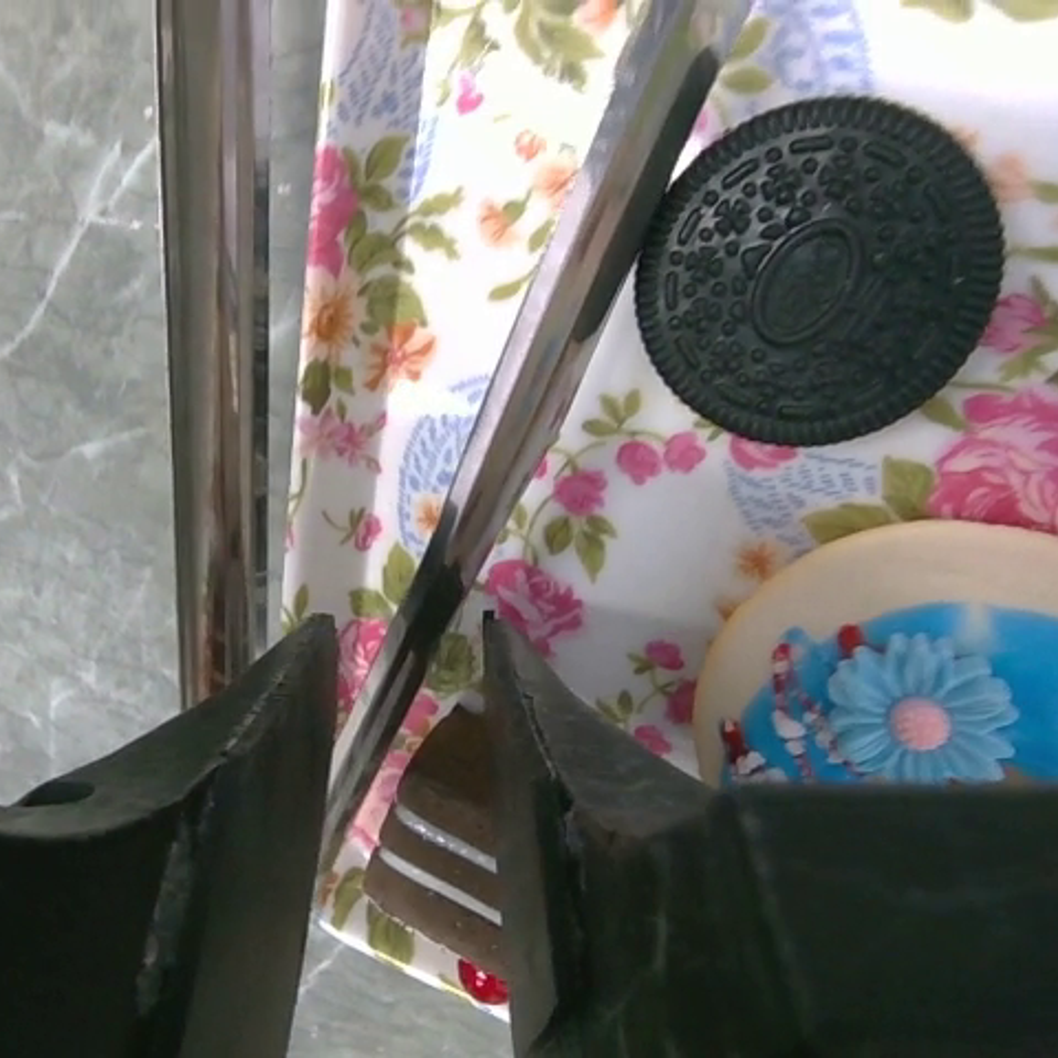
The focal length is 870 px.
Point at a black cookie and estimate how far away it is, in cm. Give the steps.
Location: (816, 285)
Edges: (726, 138), (916, 409)
Apparent size = √((916 - 726)² + (409 - 138)²) = 331 px
True size ≈ 4.4 cm
Depth = focal length · true size / apparent size = 870 · 4.4 / 331 = 11.6 cm
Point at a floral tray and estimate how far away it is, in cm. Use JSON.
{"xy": [655, 519], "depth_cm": 14.7}
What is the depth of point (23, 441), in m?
0.208
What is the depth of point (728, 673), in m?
0.127
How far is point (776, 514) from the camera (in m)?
0.138
